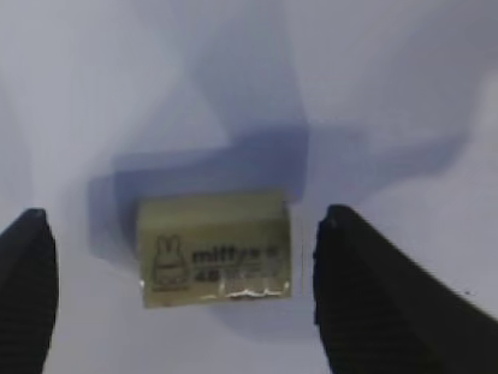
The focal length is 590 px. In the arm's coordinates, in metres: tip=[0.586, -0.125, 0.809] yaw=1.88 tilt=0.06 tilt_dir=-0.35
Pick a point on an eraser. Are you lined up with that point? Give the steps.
Eraser: at (214, 265)
Where the gripper would land: (183, 224)
Gap right in the image ≈ 0.006 m
Gap up in the image ≈ -0.009 m
Image right, in the arm's axes = (cos(yaw), sin(yaw)) = (cos(1.88), sin(1.88)) = (-0.304, 0.953)
Image up, in the arm's axes = (-sin(yaw), cos(yaw)) = (-0.953, -0.304)
Move = gap right × image right + gap up × image up = 0.006 × (-0.304, 0.953) + (-0.009) × (-0.953, -0.304) = (0.007, 0.008) m
Target = tip + move = (0.586, -0.125) + (0.007, 0.008) = (0.593, -0.117) m
Distance to move = √(0.007² + 0.008²) = 0.011 m
Lined up (within 0.02 m)? 0.011 < 0.02, so yes
